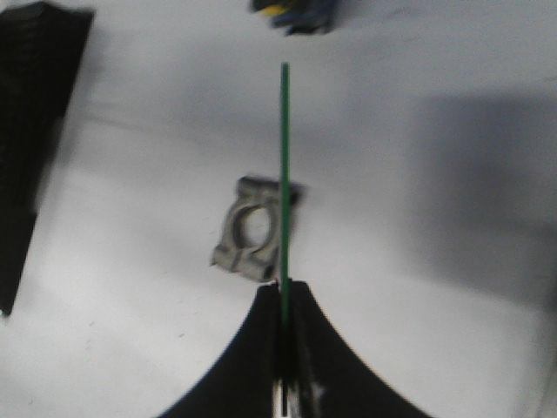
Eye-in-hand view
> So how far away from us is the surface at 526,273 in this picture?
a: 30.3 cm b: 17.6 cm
b: 17.6 cm
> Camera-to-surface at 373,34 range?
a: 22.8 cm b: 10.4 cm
a: 22.8 cm
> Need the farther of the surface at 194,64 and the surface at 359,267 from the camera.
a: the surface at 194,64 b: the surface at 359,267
a: the surface at 194,64
